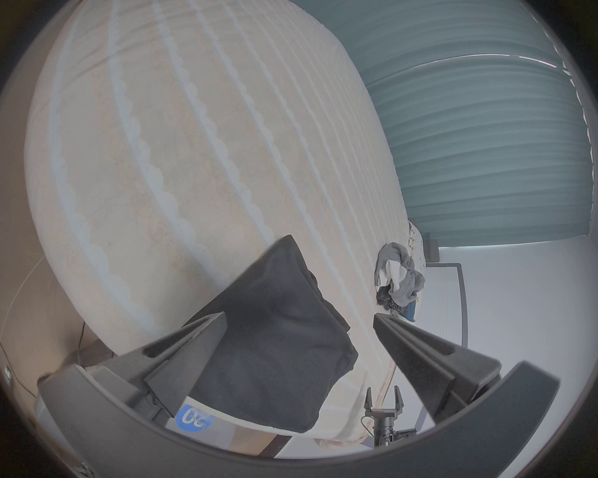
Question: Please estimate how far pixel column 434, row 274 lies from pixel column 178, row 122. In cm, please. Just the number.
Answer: 170.7

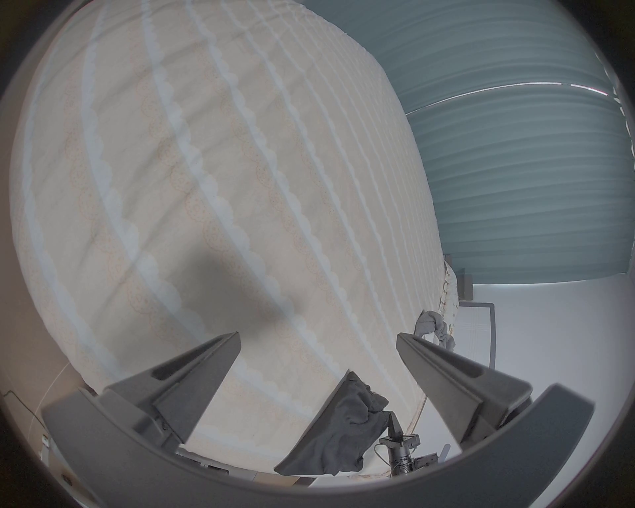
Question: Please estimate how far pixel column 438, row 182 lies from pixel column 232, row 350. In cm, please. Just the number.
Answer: 166.6

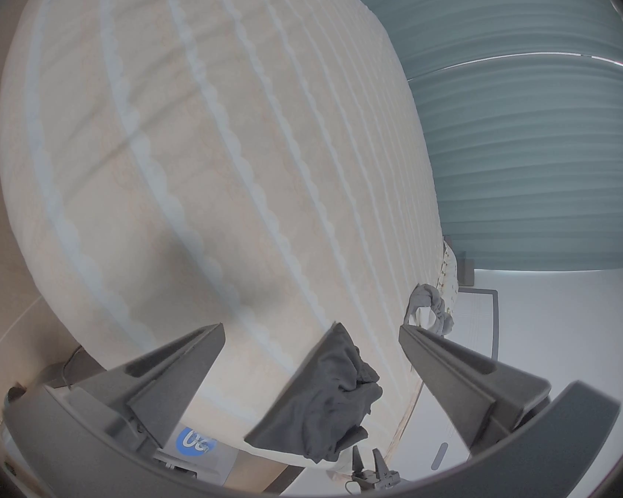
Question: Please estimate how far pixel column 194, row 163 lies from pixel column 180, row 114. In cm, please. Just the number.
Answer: 4.6

